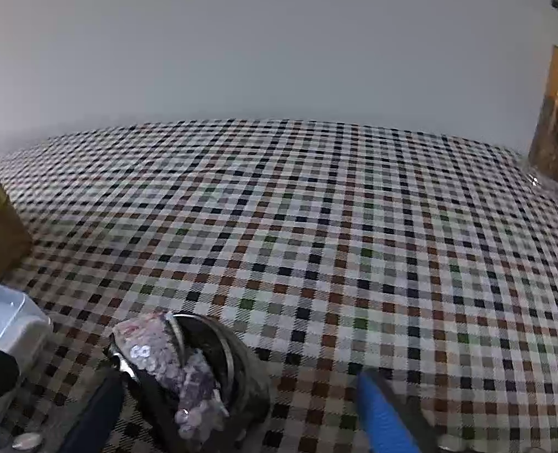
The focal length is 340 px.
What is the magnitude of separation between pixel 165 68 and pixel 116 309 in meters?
0.27

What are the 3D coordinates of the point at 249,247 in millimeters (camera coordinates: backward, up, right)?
(-187, -12, -16)

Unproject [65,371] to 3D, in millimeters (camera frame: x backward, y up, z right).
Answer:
(-123, -65, -98)

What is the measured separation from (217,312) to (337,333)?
0.06 metres

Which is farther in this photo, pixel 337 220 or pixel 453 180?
pixel 453 180

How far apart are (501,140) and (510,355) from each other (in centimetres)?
27.4

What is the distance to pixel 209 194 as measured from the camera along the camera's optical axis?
0.756ft

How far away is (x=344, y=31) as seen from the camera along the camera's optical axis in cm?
27.8

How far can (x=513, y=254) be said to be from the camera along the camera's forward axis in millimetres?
186

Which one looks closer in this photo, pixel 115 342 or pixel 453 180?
pixel 115 342

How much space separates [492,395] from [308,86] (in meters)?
0.30

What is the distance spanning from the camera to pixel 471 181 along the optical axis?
25.3 cm

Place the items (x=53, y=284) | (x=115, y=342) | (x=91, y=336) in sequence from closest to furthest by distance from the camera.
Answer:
(x=115, y=342), (x=91, y=336), (x=53, y=284)

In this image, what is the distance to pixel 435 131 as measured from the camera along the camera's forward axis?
0.32 metres

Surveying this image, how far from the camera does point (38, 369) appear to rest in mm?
122

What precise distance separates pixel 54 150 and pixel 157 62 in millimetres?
158

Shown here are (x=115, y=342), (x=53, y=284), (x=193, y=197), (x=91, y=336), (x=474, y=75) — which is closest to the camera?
(x=115, y=342)

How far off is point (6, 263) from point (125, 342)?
0.14 meters

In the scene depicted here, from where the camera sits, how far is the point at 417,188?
0.783ft

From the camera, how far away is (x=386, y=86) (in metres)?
0.30

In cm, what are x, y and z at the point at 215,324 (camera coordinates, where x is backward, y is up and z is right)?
(-11.1, -3.4, -2.1)

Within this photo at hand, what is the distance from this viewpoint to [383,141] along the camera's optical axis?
0.30m

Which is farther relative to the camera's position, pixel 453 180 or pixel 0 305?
pixel 453 180
